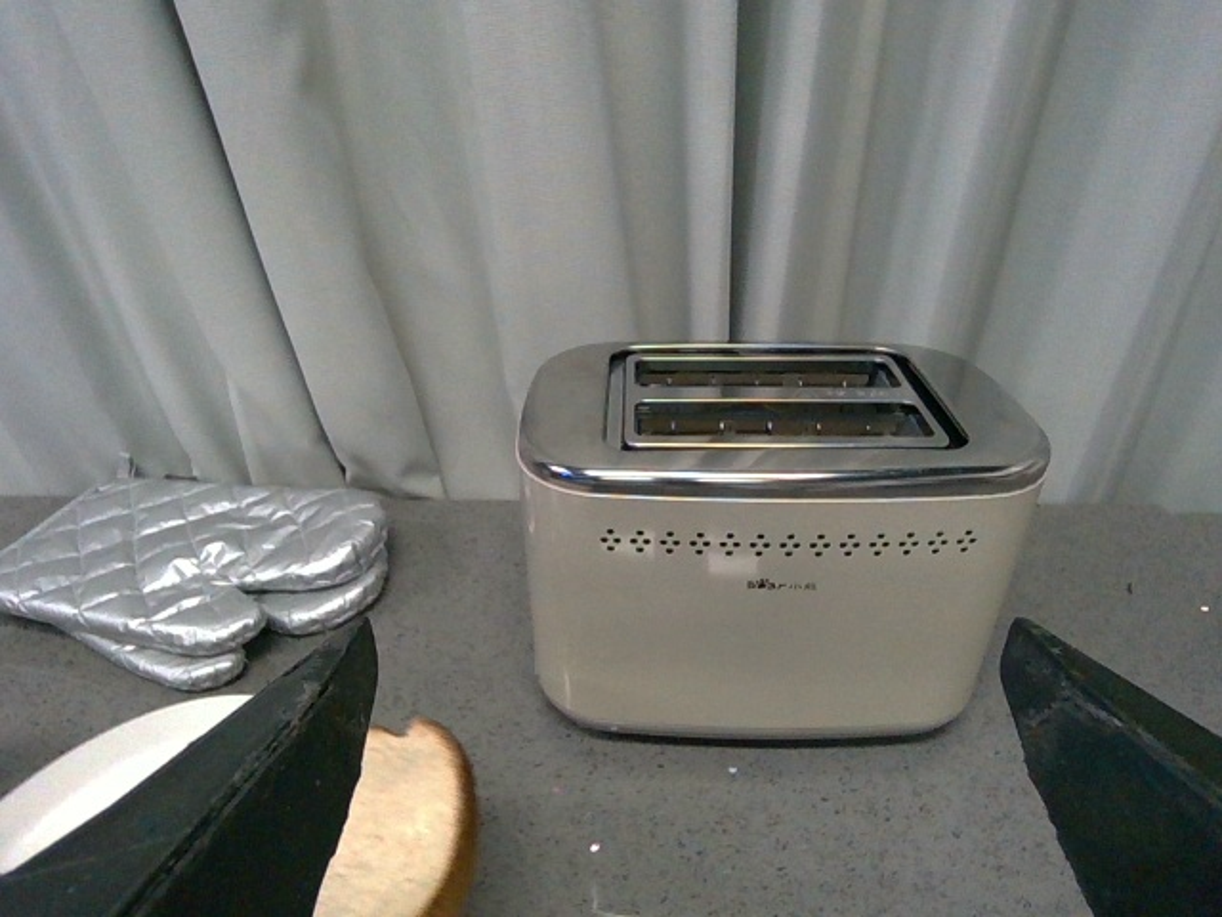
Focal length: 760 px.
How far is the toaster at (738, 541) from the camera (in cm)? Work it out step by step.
Physical size ≈ 23.3 cm
Edges: (526, 541), (1024, 541)
Size in pixels = 1024 - 526 = 498 px
Depth = focal length × physical size / size in pixels = 760 × 23.3 / 498 = 35.6 cm
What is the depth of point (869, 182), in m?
0.563
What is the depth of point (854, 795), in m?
0.395
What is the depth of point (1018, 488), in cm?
33.2
